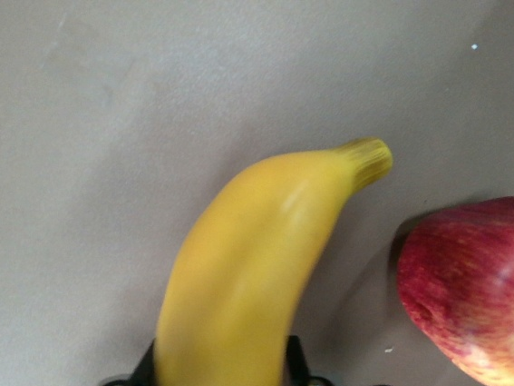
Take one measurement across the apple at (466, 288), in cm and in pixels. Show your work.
Actual size ≈ 6.3 cm
Edge pixels: (466, 204), (466, 372)
Size in the image = 372 − 204 = 168 px
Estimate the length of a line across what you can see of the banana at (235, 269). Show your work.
Actual size ≈ 5.0 cm
Edge pixels: (182, 245), (298, 297)
Size in the image = √((298 − 182)² + (297 − 245)²) = 127 px
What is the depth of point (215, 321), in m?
0.115
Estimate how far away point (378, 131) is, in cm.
15.2
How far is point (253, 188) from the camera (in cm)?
12.7
